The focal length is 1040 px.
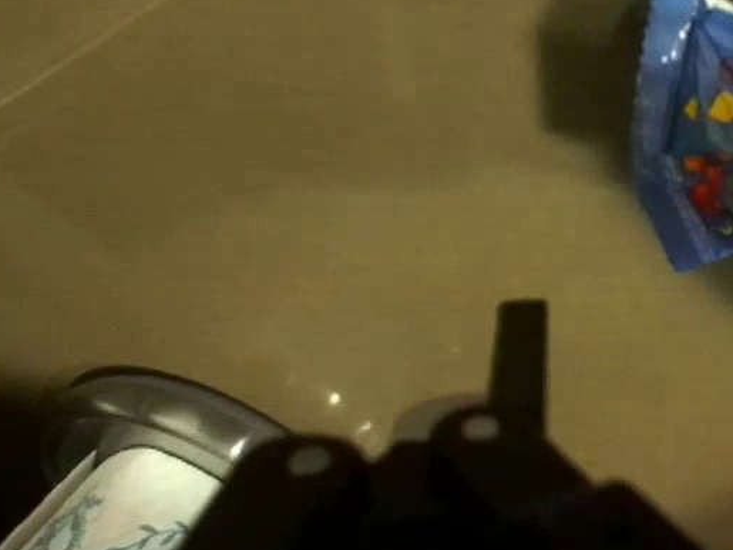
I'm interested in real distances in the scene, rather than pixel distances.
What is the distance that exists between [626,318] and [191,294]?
17.1cm

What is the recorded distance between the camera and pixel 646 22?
0.689ft

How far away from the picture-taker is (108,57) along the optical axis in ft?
1.066

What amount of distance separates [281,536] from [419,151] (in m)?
0.189

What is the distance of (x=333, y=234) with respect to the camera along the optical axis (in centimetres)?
32.7

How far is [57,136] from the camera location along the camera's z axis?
367 millimetres

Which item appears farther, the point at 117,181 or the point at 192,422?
the point at 192,422

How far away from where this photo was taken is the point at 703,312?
267mm

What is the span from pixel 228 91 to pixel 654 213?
13.4cm

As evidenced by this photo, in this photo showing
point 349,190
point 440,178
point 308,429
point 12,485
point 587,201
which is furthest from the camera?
point 12,485

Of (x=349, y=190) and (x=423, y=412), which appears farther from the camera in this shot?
(x=423, y=412)

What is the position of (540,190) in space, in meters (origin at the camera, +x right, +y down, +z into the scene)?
(0.045, -0.022, 0.269)

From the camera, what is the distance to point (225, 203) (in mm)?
344

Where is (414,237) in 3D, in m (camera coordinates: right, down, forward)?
(0.014, -0.011, 0.308)

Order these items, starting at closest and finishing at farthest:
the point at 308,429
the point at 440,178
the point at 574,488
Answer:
the point at 574,488
the point at 440,178
the point at 308,429

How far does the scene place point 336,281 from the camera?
342 mm

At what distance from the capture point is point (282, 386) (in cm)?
40.6

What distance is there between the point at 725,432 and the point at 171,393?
227mm

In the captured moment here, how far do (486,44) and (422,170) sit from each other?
0.162 feet

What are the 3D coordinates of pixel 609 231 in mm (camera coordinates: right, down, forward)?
(63, -11, 266)

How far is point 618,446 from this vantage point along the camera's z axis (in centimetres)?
32.5

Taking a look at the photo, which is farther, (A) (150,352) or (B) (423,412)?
(A) (150,352)

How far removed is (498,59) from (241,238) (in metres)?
0.133
